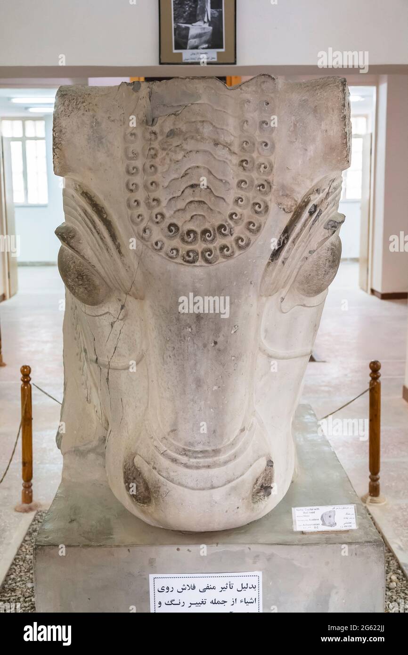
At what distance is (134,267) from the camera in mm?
1835

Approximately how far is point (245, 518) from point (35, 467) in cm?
287

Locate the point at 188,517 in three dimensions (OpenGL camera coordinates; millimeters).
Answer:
(-42, -500, -1822)

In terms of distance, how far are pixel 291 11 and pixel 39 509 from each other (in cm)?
308

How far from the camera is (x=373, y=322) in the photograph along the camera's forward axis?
28.9 ft

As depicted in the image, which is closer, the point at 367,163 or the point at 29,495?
the point at 29,495

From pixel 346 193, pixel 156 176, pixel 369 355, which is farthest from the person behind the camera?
pixel 346 193

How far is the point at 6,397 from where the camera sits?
19.3 feet

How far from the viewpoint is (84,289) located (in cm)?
188

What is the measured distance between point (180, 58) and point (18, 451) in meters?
2.76

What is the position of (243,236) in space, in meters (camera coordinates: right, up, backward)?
(0.10, 0.24, -1.79)

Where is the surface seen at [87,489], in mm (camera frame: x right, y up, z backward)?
(-377, -525, -2238)

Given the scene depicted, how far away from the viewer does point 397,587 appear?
3.10 m

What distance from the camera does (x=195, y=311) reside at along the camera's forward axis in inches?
70.4

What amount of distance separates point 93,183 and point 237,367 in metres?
0.63

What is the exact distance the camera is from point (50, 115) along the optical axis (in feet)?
50.8

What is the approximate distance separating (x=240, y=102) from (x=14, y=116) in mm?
15057

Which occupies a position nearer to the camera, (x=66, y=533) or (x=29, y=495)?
(x=66, y=533)

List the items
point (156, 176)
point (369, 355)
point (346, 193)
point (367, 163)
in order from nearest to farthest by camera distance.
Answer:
point (156, 176)
point (369, 355)
point (367, 163)
point (346, 193)

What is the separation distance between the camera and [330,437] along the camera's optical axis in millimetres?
4957

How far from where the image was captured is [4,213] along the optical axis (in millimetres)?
10867

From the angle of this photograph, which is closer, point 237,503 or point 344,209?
point 237,503

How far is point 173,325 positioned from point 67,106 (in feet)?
2.18
